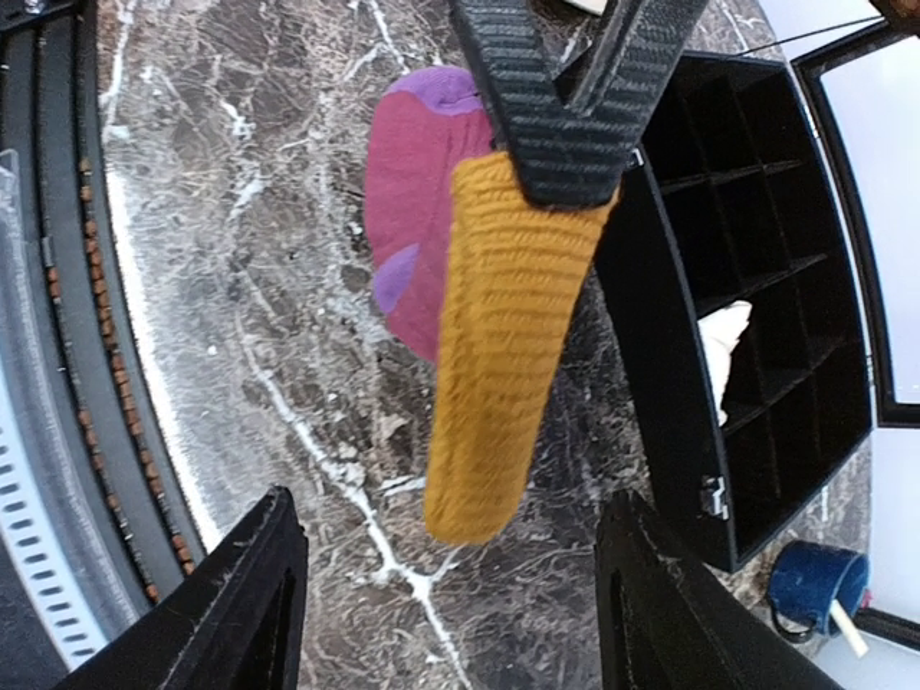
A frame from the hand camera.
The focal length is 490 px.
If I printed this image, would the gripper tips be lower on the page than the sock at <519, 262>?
Yes
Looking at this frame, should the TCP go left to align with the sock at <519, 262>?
No
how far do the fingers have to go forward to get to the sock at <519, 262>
About 1.0 inches
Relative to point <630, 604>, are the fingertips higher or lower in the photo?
Higher
